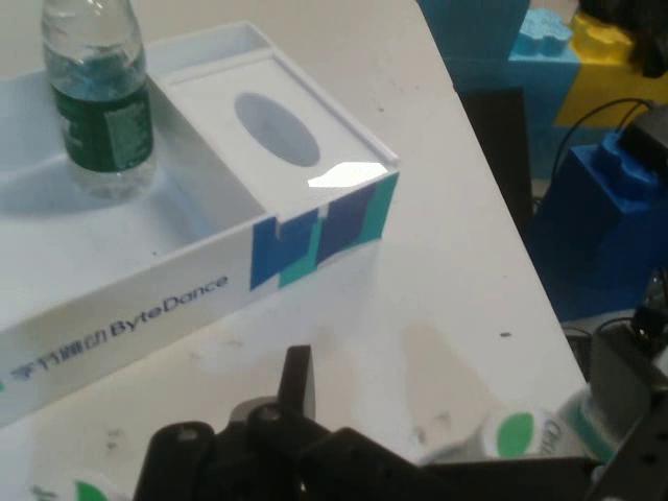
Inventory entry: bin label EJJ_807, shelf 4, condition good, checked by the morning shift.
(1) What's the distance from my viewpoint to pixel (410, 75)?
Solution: ~0.653 m.
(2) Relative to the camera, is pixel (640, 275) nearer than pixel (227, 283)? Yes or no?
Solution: No.
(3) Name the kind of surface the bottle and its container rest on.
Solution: A white tabletop
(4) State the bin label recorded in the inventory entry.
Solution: EJJ_807
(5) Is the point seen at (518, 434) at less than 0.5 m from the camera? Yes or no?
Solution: Yes.
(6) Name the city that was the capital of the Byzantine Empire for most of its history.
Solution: Constantinople was the capital of the Byzantine Empire for most of its history.
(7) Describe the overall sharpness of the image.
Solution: Slightly blurry and grainy
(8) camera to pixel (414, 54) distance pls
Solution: ~0.682 m.
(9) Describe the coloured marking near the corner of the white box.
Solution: It has a band of vertical stripes in blue, teal and purple shades.
